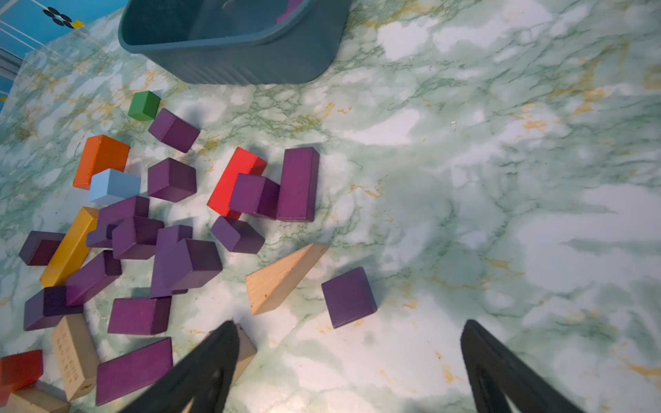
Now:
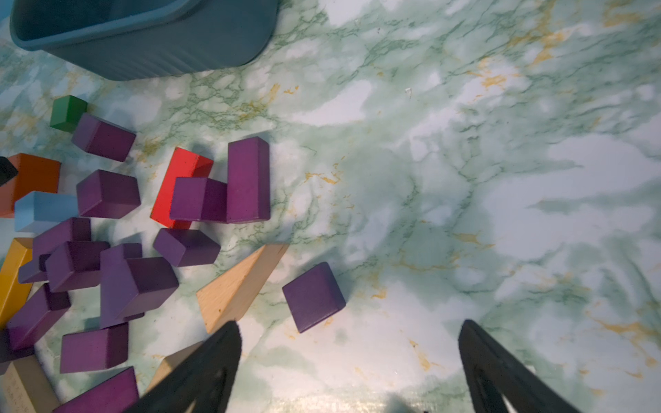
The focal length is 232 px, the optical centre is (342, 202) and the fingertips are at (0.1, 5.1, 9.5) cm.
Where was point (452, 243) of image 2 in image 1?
[484, 266]
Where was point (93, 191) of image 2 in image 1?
[162, 175]
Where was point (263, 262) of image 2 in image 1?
[307, 259]
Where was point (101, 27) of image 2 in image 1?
[197, 42]
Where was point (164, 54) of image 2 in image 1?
[238, 67]
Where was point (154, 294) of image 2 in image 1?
[202, 273]
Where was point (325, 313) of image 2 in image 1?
[358, 314]
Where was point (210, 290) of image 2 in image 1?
[258, 276]
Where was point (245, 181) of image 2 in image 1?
[297, 184]
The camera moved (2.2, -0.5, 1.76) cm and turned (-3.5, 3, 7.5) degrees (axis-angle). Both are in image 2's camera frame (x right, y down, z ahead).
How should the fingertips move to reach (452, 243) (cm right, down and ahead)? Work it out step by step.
Match in image 1: (484, 266)
Lens distortion: small
Without the rotation = (484, 266) rotated by (3.5, -3, -7.5) degrees = (472, 232)
Shift in x = 472 − 452 = 20 px
Pixels from centre = 472 − 342 = 130 px
Depth = (focal length × move right − pixels from centre × move ahead) / shift = (232 × 2.2 − 130 × 1.76) / 20 = (510.4 − 228.8) / 20 = 281.6 / 20 = 14.1 cm
Right of the camera ≈ 6.7 cm
Down from the camera ≈ 2.3 cm
From the fingertips = (right, down, depth) − fingertips = (6.7, 2.3, 14.1) − (0.1, 5.1, 9.5) = (6.6, -2.8, 4.6) cm
If I closed now, would that point be between the fingertips? no
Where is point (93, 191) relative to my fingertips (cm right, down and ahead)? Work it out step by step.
Match in image 1: (162, 175)
Lens distortion: small
Without the rotation = (162, 175) rotated by (3.5, -3, -7.5) degrees = (137, 185)
Shift in x = 137 − 93 = 44 px
Pixels from centre = 137 − 342 = -205 px
Depth = (focal length × move right − pixels from centre × move ahead) / shift = (232 × 2.2 − (-205) × 1.76) / 44 = (510.4 − (-360.8)) / 44 = 871.2 / 44 = 19.8 cm
Right of the camera ≈ -21.5 cm
Down from the camera ≈ -0.9 cm
From the fingertips = (right, down, depth) − fingertips = (-21.5, -0.9, 19.8) − (0.1, 5.1, 9.5) = (-21.6, -6.0, 10.3) cm
If I closed now, would that point be between the fingertips? no
